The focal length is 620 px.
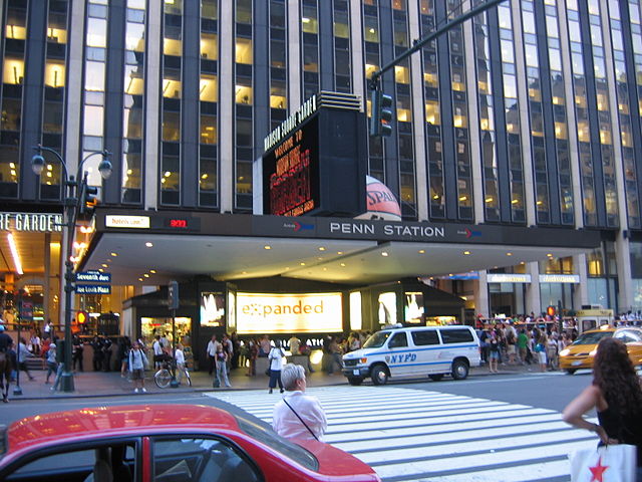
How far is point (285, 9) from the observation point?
4894 centimetres

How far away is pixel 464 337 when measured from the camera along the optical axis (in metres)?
24.0

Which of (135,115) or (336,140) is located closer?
(336,140)

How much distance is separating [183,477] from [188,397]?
16304mm

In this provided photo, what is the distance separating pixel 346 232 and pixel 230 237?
4386 millimetres

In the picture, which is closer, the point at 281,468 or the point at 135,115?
the point at 281,468

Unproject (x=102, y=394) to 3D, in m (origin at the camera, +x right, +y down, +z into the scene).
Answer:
(-7.02, 4.92, 20.03)

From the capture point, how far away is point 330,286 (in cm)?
3825

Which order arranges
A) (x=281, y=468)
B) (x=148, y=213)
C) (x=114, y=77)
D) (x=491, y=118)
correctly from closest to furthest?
(x=281, y=468), (x=148, y=213), (x=114, y=77), (x=491, y=118)

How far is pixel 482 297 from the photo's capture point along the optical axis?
53844 millimetres

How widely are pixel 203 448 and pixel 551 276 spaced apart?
57.0 m

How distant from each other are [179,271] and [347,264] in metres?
8.90

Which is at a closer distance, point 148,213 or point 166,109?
point 148,213

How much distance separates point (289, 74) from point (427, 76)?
40.2 feet

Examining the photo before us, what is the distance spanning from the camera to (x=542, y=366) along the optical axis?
1111 inches

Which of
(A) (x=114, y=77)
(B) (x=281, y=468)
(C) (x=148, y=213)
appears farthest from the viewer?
(A) (x=114, y=77)

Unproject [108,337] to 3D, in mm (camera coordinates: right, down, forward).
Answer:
(-11802, 5385, 34625)

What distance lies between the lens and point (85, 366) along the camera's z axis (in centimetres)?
3222

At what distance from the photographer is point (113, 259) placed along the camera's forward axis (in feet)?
90.3

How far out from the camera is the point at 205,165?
4550 cm

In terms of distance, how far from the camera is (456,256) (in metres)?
28.9

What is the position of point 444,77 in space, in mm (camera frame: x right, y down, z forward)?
(10555, -13888, 53031)

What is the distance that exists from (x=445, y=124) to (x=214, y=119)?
19.5 m
